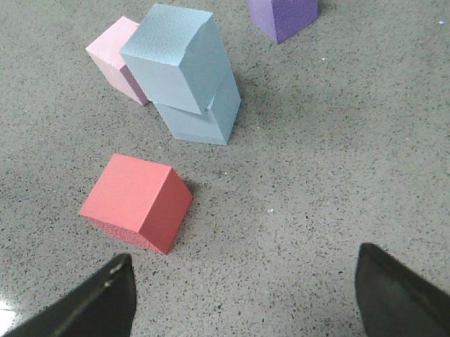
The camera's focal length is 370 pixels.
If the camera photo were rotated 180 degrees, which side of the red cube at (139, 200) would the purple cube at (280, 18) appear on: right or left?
left
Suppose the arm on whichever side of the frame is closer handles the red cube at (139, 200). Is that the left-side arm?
yes
